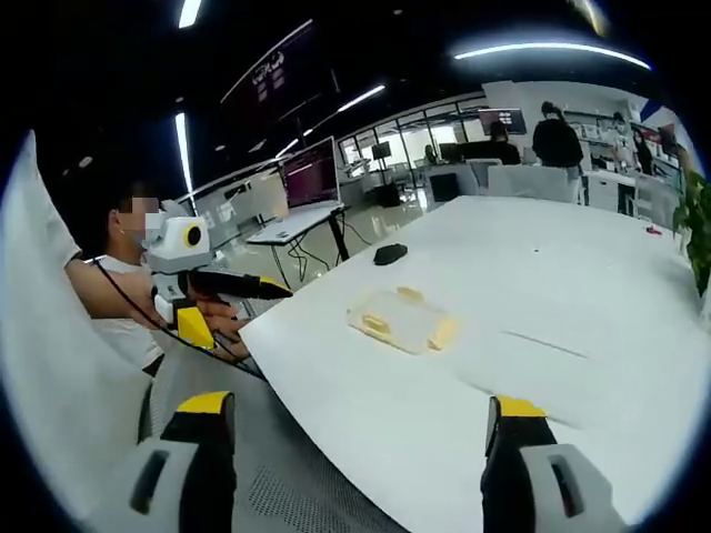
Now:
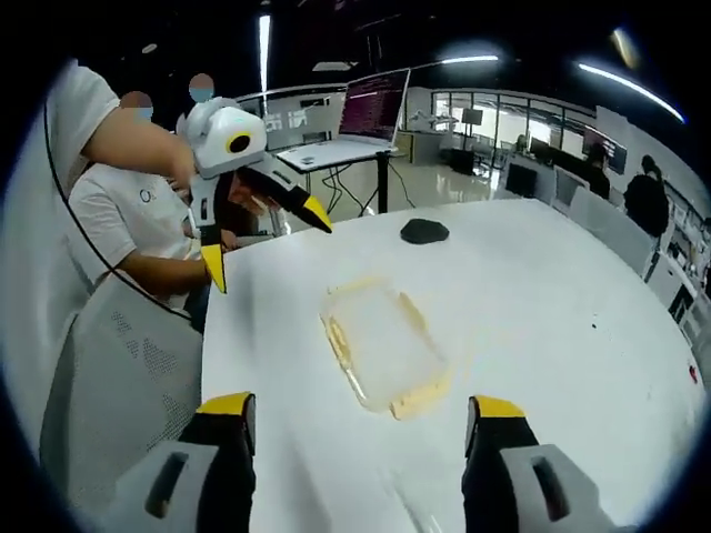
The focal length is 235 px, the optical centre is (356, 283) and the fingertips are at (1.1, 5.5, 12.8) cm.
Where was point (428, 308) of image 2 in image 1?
[421, 287]
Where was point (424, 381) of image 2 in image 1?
[438, 325]
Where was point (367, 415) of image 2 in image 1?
[418, 357]
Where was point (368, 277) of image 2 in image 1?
[368, 293]
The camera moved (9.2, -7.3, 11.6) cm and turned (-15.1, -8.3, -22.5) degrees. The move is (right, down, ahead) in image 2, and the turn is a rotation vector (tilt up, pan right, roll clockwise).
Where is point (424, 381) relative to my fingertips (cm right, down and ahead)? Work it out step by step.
Match in image 1: (438, 325)
Lens distortion: small
With the camera's turn undone = (438, 325) rotated by (15.1, 8.3, 22.5) degrees = (463, 300)
Parallax in y = 300 - 381 = -81 px
Pixels from centre = 300 - 283 = 17 px
Depth = (focal length × move down - pixels from centre × move ahead) / parallax = (235 × (-7.3) - 17 × 11.6) / (-81) = (-1715.5 - 197.2) / (-81) = -1912.7 / (-81) = 23.6 cm
Right of the camera ≈ 7.6 cm
Down from the camera ≈ 11.0 cm
From the fingertips = (right, down, depth) - fingertips = (7.6, 11.0, 23.6) - (1.1, 5.5, 12.8) = (6.5, 5.5, 10.8) cm
Between the fingers? no
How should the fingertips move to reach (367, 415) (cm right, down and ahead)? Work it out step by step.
Match in image 1: (418, 357)
Lens distortion: too large to triangulate
Depth ≈ 20.5 cm
Right of the camera ≈ 1.0 cm
Down from the camera ≈ 13.1 cm
From the fingertips = (right, down, depth) - fingertips = (1.0, 13.1, 20.5) - (1.1, 5.5, 12.8) = (-0.1, 7.6, 7.7) cm
Between the fingers? no
